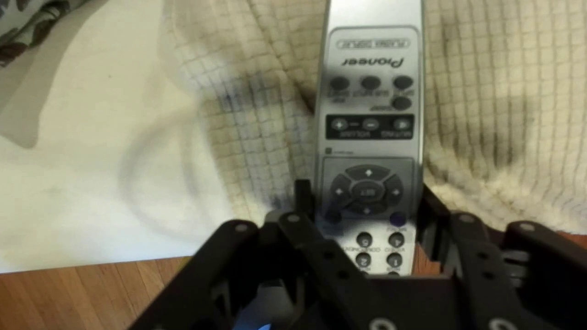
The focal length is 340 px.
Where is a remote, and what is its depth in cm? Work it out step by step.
Position in the image: (371, 146)
Opposite edges: (316, 135), (423, 138)
Span in the image = sqrt((423 - 316)^2 + (138 - 135)^2) = 107 px
Actual span ≈ 4.4 cm
Distance from the camera = focal length * actual span / span in the image = 340 * 4.4 / 107 = 14.0 cm
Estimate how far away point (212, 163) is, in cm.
17.0
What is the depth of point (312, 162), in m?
0.15
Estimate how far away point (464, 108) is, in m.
0.16
